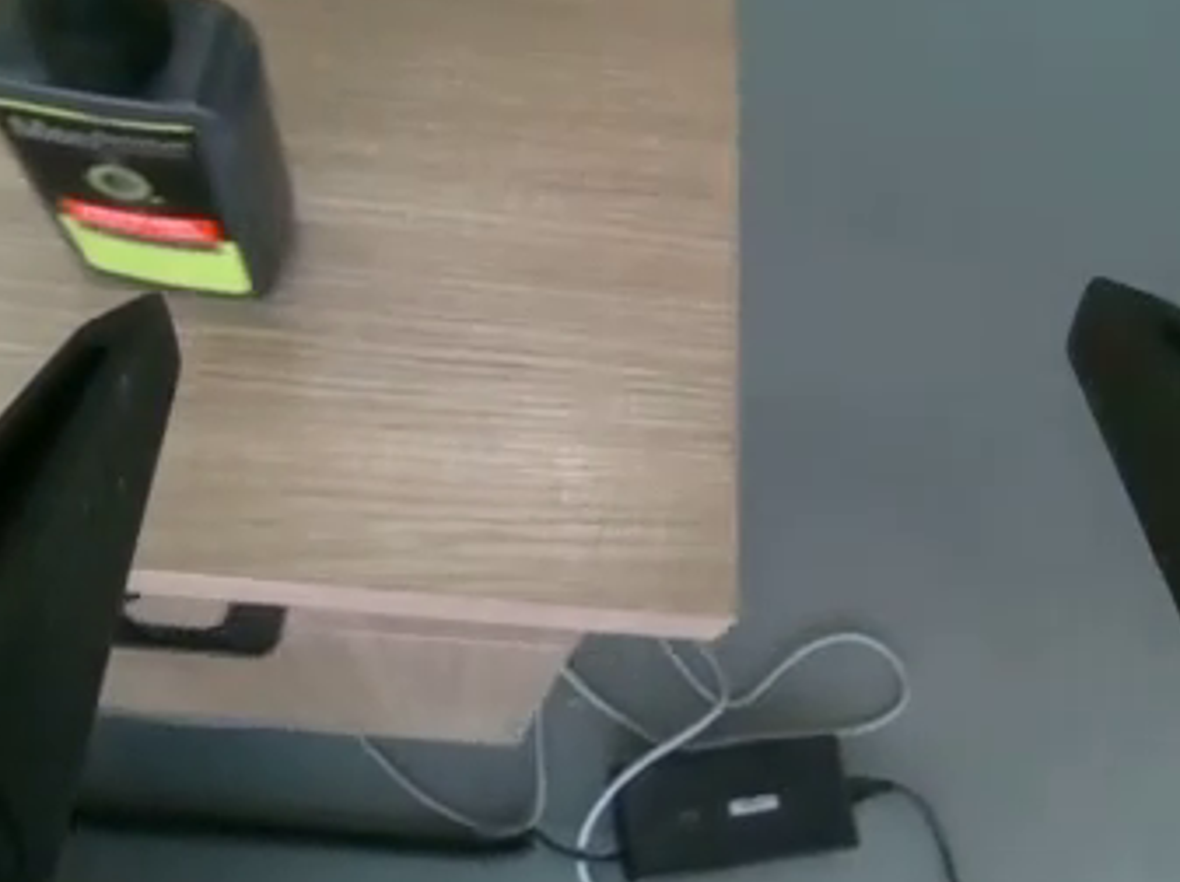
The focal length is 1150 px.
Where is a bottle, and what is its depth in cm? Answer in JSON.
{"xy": [117, 71], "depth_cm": 26.5}
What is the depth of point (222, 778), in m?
0.98
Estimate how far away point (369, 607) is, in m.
0.36
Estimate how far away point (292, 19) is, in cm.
41.5
